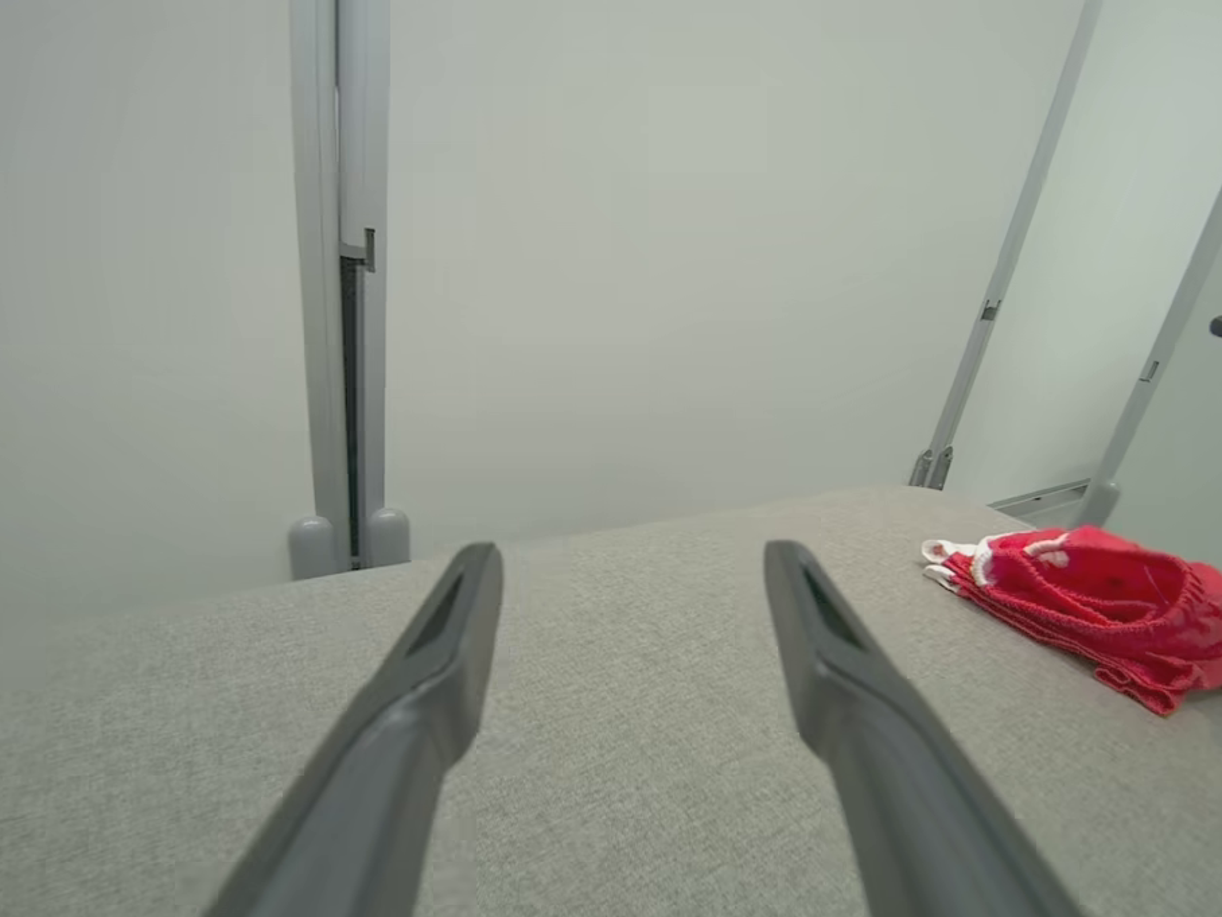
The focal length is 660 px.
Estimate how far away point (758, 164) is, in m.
0.735
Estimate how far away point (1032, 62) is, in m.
0.912
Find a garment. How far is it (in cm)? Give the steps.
Position in the image: (1113, 613)
Edge pixels: (1071, 653), (1135, 544)
Span in pixels = √((1135 - 1071)² + (653 - 544)²) = 126 px
Physical span ≈ 7.0 cm
Distance = focal length · physical span / span in pixels = 660 · 7.0 / 126 = 36.7 cm
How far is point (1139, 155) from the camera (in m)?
1.193
